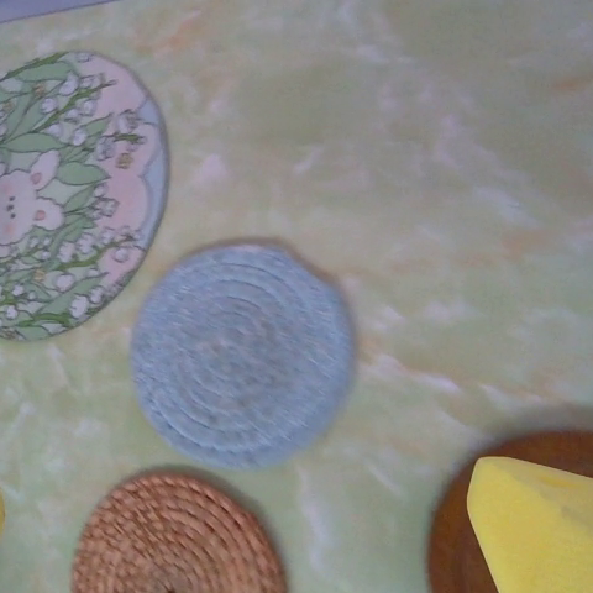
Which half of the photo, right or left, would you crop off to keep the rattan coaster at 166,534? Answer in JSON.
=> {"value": "right"}
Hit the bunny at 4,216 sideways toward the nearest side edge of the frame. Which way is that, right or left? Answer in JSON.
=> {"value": "left"}
